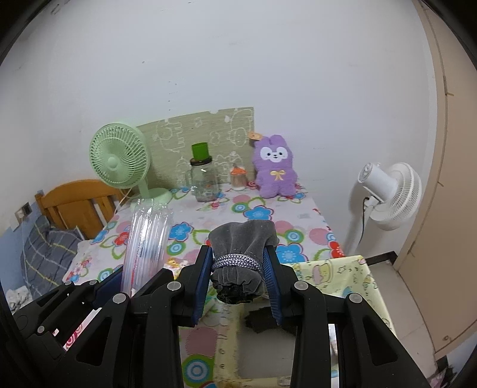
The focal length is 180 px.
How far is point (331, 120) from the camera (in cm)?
58.2
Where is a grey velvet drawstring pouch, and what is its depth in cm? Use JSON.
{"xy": [241, 254], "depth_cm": 10.7}
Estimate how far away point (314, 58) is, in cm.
46.0
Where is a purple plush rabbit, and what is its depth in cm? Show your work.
Location: (274, 170)
Edge pixels: (256, 169), (292, 164)
Size in pixels = √((292 − 256)² + (169 − 164)²) = 36 px
Real size ≈ 12.0 cm
Distance = focal length × real size ÷ size in pixels = 180 × 12.0 ÷ 36 = 60.0 cm
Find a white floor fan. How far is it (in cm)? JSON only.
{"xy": [390, 194], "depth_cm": 51.0}
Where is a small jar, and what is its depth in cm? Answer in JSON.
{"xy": [238, 178], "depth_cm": 62.1}
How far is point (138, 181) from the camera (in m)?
0.514
